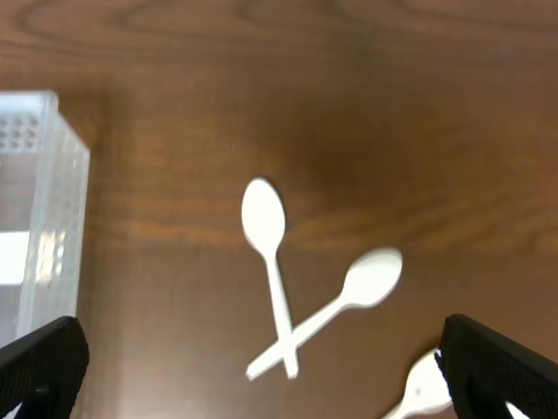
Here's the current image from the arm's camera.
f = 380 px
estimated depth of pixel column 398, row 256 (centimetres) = 35.0
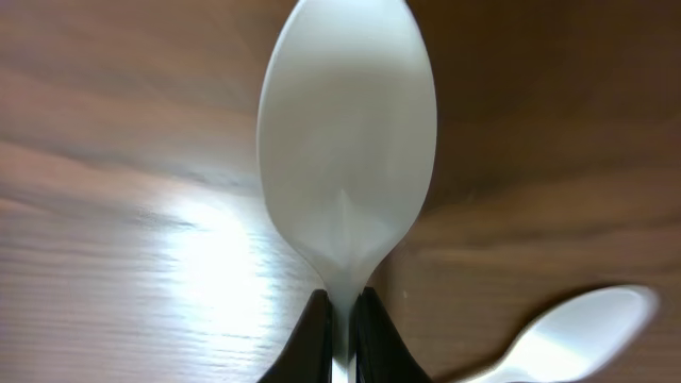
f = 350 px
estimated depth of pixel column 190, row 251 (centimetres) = 13.5
